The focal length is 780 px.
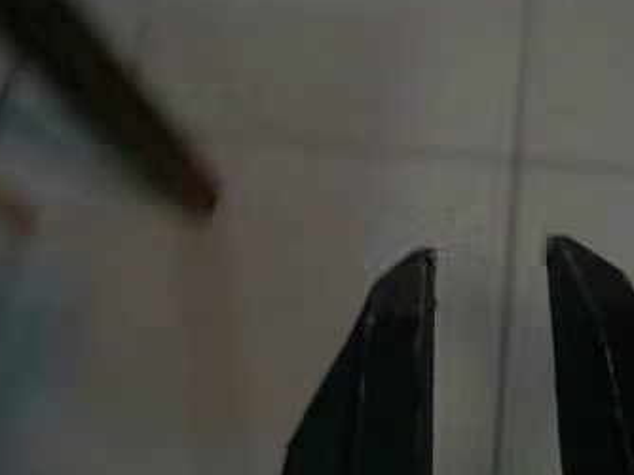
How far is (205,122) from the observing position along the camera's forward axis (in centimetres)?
86.3

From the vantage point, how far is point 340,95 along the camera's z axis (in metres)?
0.839

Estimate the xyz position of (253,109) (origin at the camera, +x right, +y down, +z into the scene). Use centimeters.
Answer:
(-6.7, -14.0, 85.4)

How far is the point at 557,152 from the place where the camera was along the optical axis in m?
0.781

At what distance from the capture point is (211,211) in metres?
0.849

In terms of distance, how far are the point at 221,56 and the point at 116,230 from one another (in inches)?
8.64

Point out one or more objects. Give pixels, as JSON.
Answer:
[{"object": "desk leg", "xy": [27, 23]}]

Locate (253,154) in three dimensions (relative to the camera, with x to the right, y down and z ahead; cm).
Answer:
(-6.6, -8.9, 84.5)

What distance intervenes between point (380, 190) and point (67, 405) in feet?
1.317

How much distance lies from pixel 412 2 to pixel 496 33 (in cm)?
10.1

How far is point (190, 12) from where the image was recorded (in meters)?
0.887

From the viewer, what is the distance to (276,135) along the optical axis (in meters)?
0.844

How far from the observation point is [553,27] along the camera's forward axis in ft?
2.652

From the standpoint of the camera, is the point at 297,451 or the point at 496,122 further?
the point at 496,122

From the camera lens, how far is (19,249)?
889 mm

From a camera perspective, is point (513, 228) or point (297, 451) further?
point (513, 228)

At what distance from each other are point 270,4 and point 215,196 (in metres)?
0.227
